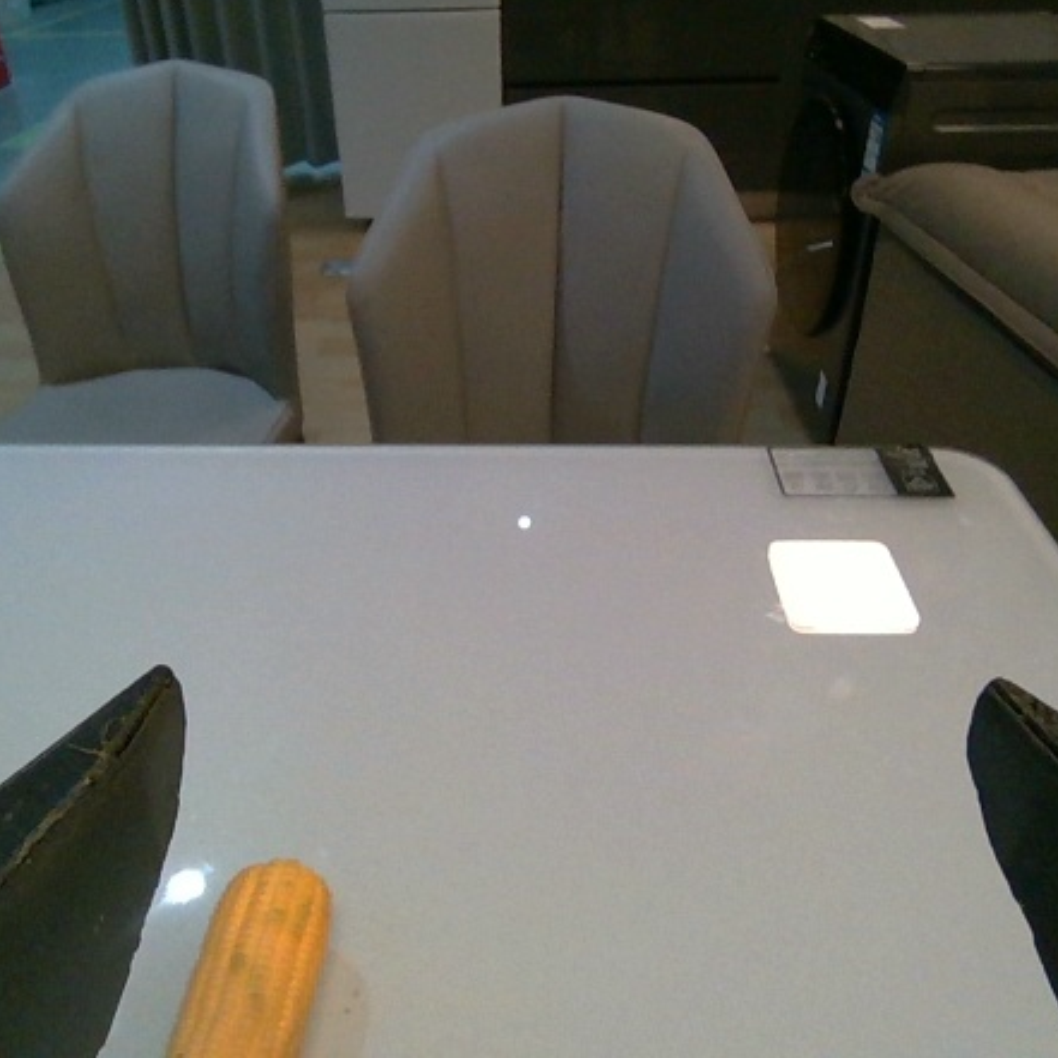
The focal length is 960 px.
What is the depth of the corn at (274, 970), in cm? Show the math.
True span ≈ 4.8 cm
Edges: (203, 950), (316, 983)
Span in the image = √((316 − 203)² + (983 − 950)²) = 118 px
Distance = focal length × true span / span in the image = 960 × 4.8 / 118 = 39.1 cm
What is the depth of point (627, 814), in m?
0.507
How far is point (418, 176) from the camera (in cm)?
99.2
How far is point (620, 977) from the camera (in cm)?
42.8
